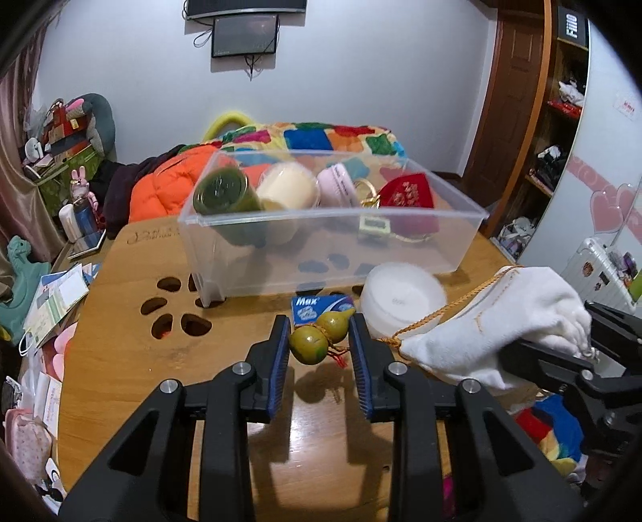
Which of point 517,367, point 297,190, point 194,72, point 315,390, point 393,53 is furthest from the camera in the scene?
point 393,53

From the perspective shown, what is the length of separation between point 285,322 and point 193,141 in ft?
5.83

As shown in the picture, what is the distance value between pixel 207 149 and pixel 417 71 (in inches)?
73.74

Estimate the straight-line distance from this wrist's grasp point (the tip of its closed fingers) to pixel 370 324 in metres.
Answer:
0.05

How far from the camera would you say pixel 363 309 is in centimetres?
16.9

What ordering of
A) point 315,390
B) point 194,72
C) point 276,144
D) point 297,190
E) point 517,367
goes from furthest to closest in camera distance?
1. point 194,72
2. point 276,144
3. point 297,190
4. point 315,390
5. point 517,367

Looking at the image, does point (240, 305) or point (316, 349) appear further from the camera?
point (240, 305)

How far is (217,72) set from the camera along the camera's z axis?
1.14m

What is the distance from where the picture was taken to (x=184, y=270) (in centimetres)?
20.9

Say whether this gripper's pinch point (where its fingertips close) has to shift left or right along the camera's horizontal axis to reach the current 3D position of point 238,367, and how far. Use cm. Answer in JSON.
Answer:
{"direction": "left", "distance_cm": 2.9}

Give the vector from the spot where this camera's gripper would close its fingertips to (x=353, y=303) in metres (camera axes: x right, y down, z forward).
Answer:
(0.025, 0.000, 0.059)

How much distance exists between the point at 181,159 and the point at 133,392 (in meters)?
0.44

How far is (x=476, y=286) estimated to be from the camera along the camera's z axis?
0.23m

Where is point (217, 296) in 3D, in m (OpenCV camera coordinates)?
(-0.082, 0.029, 0.181)

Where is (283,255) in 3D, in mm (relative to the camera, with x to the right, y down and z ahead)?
(-26, -3, 170)

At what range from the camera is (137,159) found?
1305 millimetres

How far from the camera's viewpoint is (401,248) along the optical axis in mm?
195

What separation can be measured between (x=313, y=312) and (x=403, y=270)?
77 mm

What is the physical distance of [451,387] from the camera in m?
0.07

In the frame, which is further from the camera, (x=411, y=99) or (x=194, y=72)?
(x=411, y=99)

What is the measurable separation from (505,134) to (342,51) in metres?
1.53

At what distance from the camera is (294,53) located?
46.66 inches

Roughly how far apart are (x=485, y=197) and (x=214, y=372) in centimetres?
253.3

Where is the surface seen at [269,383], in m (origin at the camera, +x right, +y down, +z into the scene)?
(-0.018, 0.042, 0.075)

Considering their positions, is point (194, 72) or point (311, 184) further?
point (194, 72)

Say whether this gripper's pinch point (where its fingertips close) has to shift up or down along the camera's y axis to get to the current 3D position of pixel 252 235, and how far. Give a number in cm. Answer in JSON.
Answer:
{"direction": "up", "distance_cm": 5.0}

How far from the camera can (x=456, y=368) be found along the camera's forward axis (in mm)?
100
